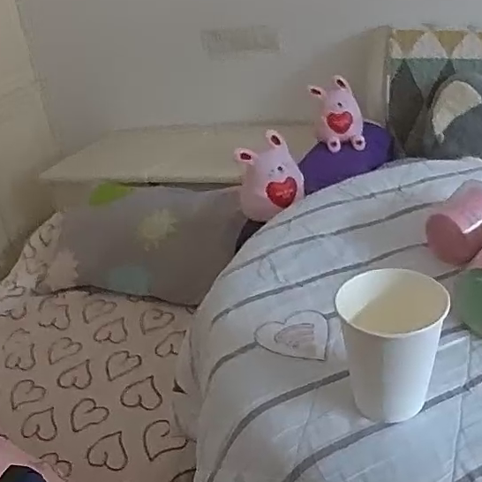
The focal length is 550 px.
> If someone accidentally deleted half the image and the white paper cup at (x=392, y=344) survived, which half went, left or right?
left
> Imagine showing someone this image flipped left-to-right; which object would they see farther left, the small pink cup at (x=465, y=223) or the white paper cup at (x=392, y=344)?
the small pink cup
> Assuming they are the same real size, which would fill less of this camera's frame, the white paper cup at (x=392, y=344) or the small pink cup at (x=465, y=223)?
the small pink cup
